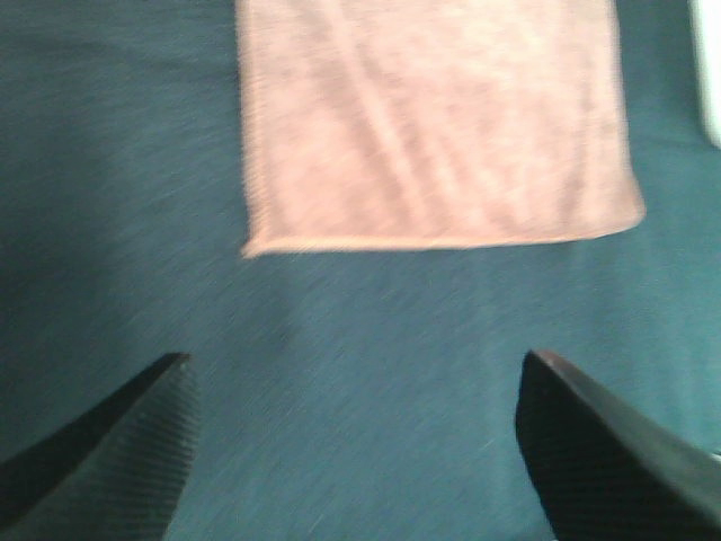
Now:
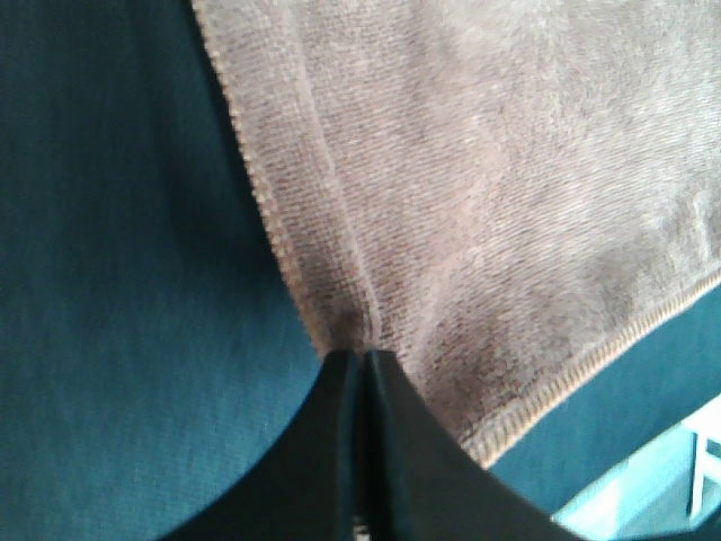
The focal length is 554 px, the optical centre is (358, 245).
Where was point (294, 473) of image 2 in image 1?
on the gripper
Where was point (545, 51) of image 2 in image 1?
[458, 205]
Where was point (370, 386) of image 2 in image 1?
on the gripper
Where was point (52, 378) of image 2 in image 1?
[198, 316]
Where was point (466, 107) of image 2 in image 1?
[414, 225]
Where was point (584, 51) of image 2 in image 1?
[480, 209]
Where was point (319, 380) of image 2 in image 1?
on the gripper
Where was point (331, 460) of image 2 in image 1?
on the gripper
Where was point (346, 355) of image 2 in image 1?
on the gripper
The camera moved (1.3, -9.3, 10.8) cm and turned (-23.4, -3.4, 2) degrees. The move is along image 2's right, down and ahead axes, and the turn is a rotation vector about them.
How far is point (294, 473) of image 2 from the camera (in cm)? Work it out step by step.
Same point in image 1: it moves with the camera, so can't triangulate
Estimated depth ≈ 7.3 cm
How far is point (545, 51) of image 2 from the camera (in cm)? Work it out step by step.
Same point in image 1: (458, 205)
Lens distortion: small
With the camera's turn undone = (458, 205) rotated by (23.4, 3.4, -2) degrees = (502, -51)
Parallax in y = -51 - 51 = -102 px
Pixels from centre = -51 - 245 = -296 px
Depth = (focal length × move down - pixels from centre × move ahead) / parallax = (554 × (-9.3) - (-296) × 10.8) / (-102) = (-5152.2 - (-3196.8)) / (-102) = -1955.4 / (-102) = 19.2 cm
